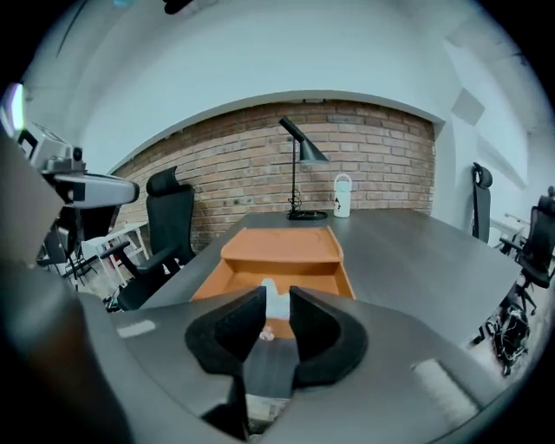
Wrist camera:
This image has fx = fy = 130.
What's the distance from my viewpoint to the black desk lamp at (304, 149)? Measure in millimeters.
Approximately 578mm.
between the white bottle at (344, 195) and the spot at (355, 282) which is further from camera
The white bottle at (344, 195) is the more distant one.
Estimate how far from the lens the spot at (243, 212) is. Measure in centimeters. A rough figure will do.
The camera is 90cm from the spot at (243, 212).
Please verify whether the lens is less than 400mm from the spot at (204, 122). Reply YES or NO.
NO
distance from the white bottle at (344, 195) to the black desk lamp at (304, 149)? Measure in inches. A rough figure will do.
Approximately 12in.
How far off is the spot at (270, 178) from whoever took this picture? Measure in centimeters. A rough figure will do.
It's about 80cm away.
